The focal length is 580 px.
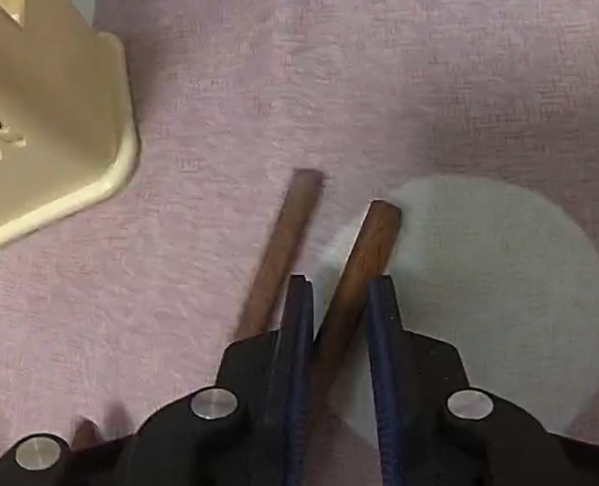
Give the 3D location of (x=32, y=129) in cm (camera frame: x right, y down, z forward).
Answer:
(-6.7, -2.6, 13.1)

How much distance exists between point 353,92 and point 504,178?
0.153 ft

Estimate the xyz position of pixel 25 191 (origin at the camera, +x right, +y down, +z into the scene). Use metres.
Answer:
(-0.080, -0.013, 0.155)

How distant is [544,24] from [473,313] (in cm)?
8.0

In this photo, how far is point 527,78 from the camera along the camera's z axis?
135 mm

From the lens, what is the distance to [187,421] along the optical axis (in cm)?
7.7

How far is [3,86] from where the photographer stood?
0.378ft

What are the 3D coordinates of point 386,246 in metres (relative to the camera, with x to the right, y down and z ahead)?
(0.020, 0.001, 0.133)

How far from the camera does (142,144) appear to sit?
16.7cm

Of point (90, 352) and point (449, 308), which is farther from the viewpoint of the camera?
point (90, 352)

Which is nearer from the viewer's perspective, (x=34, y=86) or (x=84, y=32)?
(x=34, y=86)

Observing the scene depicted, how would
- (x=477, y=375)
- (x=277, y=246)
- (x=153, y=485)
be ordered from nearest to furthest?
(x=153, y=485), (x=477, y=375), (x=277, y=246)

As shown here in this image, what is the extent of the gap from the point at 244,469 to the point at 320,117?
10.1 centimetres

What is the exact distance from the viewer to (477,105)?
0.14m

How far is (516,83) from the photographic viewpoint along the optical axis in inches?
5.35

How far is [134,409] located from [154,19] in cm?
12.5

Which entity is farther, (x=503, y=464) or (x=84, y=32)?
(x=84, y=32)

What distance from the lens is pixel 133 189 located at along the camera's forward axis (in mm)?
163

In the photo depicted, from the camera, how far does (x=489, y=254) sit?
0.418 feet

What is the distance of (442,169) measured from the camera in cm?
13.6

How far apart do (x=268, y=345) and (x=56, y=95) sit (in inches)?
3.26

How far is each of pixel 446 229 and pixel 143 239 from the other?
0.08m

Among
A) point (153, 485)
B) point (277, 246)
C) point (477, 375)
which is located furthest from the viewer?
point (277, 246)
